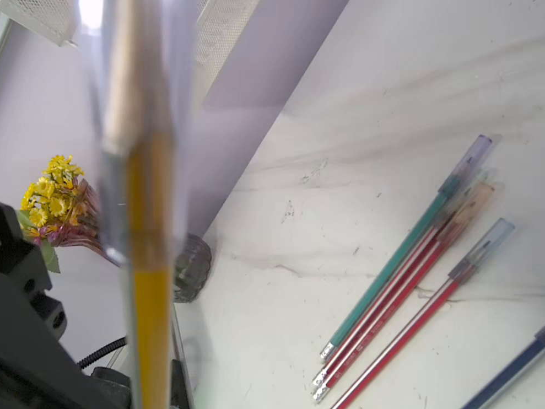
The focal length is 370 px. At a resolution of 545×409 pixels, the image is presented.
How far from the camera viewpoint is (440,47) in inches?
15.51

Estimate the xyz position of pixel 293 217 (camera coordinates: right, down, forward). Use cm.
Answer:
(2.2, 1.5, 44.9)

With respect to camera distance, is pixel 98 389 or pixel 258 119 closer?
pixel 98 389

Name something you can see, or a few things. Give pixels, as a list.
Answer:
- clear protective cover (134,53)

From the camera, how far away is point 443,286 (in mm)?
272

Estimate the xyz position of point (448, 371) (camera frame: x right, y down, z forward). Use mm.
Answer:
(108, 99, 246)

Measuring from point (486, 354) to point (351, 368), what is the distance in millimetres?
96

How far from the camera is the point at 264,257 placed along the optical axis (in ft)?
1.51

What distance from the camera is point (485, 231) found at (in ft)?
0.90

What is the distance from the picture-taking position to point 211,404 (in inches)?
15.96

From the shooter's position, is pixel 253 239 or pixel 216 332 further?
pixel 253 239

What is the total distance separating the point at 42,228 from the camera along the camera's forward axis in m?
0.44

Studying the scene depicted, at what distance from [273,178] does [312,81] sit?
148 mm

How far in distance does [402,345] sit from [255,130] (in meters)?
0.44

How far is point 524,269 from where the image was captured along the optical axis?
245 millimetres

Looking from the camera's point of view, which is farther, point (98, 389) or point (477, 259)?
point (477, 259)

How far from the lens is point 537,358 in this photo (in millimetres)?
219

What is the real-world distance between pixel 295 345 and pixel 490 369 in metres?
0.16
